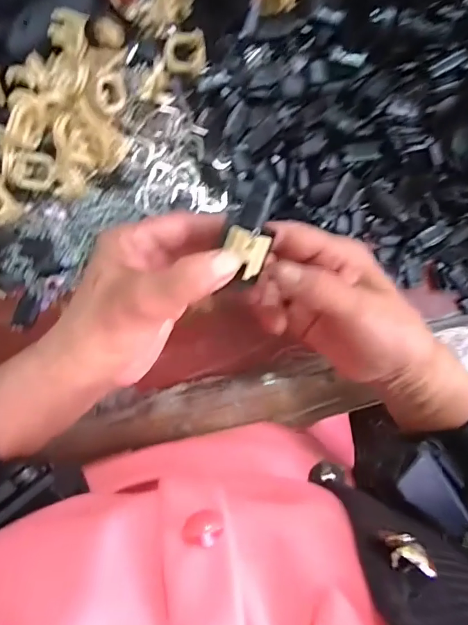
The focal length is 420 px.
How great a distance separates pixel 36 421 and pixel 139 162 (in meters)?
0.176

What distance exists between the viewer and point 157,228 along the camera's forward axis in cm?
20.7

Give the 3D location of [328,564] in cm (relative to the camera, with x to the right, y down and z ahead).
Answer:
(3.2, 8.5, 14.6)

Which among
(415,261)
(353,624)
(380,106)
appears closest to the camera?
(353,624)

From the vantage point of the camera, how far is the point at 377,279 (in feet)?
0.765

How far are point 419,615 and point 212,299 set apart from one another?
0.689 ft

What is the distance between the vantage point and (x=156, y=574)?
13.7 cm

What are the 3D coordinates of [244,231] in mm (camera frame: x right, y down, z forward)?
(5, -38, 197)

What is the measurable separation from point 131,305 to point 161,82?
0.564ft

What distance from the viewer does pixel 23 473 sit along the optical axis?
21.5 centimetres

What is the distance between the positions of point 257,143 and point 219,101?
0.039 m

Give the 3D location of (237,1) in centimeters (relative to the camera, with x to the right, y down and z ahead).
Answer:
(0.2, -20.1, 26.6)

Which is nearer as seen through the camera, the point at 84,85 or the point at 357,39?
the point at 84,85

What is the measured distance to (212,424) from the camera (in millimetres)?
299

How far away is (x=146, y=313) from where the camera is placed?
0.606ft

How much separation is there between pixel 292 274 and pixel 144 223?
8.0cm

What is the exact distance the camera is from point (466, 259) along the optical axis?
33.1 centimetres

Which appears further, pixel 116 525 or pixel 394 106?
pixel 394 106

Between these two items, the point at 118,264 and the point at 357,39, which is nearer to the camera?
the point at 118,264

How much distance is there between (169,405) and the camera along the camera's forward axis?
29.6 cm

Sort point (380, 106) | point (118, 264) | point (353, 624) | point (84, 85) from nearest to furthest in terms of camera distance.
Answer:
point (353, 624) < point (118, 264) < point (84, 85) < point (380, 106)

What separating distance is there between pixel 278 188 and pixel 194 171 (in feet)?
0.197

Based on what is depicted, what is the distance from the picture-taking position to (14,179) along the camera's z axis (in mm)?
256
